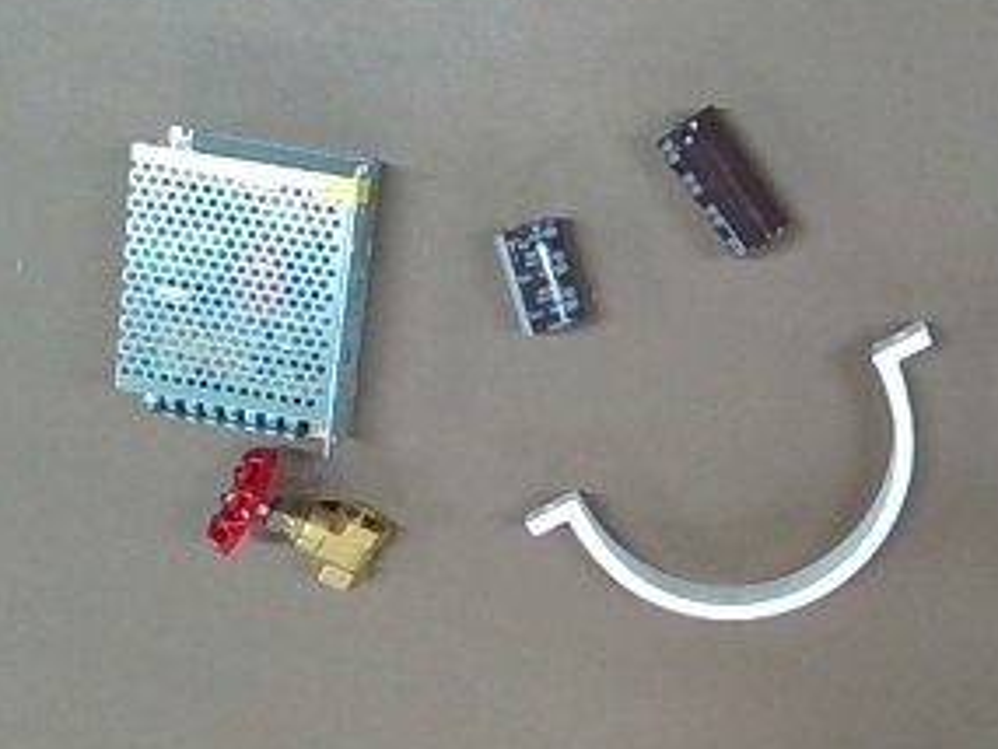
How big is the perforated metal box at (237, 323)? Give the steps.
True size ≈ 12.7 cm
Edge pixels: (226, 425), (257, 140)
Size in the image = √((257 − 226)² + (425 − 140)²) = 287 px
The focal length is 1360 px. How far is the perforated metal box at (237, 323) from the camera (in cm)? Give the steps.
Depth = focal length × true size ÷ size in the image = 1360 × 12.7 ÷ 287 = 60.2 cm
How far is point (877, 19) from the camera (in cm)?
58.0
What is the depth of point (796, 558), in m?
0.635
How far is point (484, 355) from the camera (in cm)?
62.3
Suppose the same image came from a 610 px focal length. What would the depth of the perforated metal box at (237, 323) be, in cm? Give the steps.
Depth = focal length × true size ÷ size in the image = 610 × 12.7 ÷ 287 = 27.0 cm
